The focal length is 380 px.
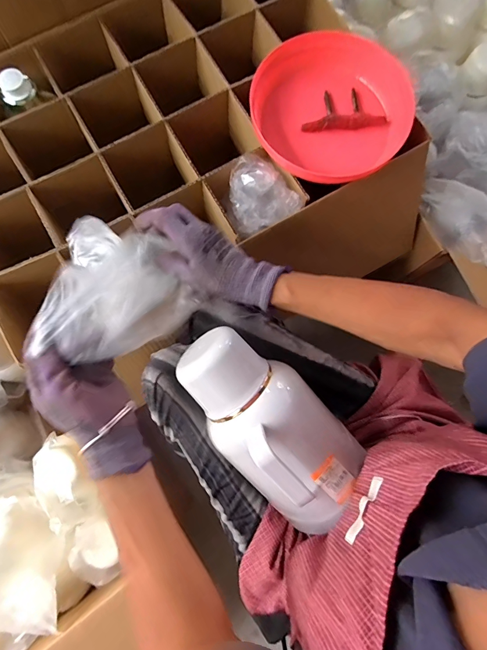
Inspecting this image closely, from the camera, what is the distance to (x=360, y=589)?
26.0 cm

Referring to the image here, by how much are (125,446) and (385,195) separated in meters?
0.553

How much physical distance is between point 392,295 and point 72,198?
513 millimetres

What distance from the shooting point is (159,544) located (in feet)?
1.089

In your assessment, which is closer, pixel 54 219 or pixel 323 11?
pixel 54 219

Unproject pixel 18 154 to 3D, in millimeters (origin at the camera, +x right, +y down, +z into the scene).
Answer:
(-362, -275, 605)

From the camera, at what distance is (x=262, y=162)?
0.560 meters

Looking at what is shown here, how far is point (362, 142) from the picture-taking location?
0.560m

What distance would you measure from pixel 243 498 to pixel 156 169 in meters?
0.578

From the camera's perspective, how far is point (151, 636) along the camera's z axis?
295mm

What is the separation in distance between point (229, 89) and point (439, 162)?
1.497ft

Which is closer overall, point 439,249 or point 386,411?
point 386,411

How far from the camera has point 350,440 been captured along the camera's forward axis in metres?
0.441

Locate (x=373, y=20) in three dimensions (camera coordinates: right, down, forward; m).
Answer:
(0.301, -0.704, 0.867)

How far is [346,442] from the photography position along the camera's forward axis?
1.422 feet

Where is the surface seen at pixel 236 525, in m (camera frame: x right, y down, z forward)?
(-0.009, 0.261, 0.489)

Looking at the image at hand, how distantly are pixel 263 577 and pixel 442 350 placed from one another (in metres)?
0.350

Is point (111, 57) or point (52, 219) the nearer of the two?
point (52, 219)

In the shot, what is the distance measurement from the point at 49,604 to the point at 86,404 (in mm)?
440

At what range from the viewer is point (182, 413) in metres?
0.455

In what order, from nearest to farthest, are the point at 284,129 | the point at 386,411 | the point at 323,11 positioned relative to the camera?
the point at 386,411
the point at 284,129
the point at 323,11

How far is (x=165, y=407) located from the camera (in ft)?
1.517

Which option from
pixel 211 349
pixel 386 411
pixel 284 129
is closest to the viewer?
pixel 211 349
